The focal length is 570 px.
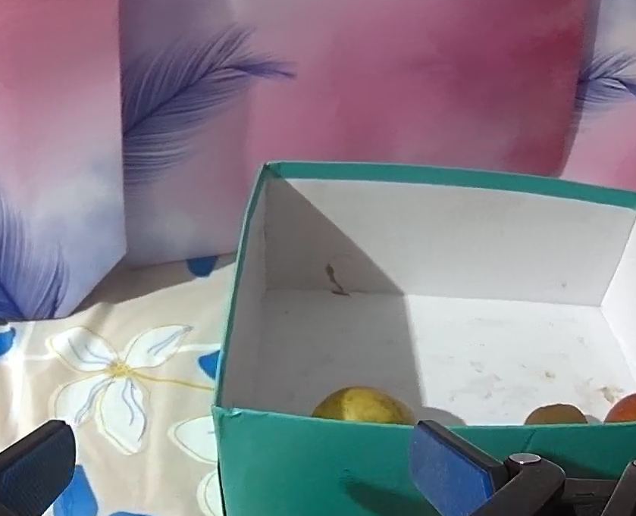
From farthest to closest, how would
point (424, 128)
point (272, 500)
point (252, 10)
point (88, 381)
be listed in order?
1. point (424, 128)
2. point (252, 10)
3. point (88, 381)
4. point (272, 500)

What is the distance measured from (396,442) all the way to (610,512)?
0.436ft

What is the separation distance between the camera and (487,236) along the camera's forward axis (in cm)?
39.3

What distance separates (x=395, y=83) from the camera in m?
0.424

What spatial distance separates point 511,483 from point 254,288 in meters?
0.257

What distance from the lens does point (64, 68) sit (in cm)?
31.7

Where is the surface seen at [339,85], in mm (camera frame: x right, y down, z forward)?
(19, -130, 415)

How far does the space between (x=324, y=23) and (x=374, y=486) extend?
30.9cm

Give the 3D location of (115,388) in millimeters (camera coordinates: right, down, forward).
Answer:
(-128, 83, 337)

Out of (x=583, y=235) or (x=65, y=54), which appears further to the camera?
(x=583, y=235)

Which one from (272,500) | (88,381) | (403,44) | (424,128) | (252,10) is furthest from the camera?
(424,128)

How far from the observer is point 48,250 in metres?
0.361

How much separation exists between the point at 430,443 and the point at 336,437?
84 mm

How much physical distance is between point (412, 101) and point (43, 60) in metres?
0.276

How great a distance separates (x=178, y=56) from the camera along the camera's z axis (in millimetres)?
366

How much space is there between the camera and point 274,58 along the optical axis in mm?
390

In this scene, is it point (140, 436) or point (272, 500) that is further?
point (140, 436)

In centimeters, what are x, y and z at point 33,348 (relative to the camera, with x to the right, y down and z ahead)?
(-19.6, 6.2, 35.4)

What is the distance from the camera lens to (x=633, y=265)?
0.379 meters

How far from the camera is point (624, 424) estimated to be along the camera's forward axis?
20.1cm

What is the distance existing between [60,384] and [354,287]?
0.220 m

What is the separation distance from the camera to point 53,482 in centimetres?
11.0

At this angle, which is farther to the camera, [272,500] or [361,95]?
[361,95]
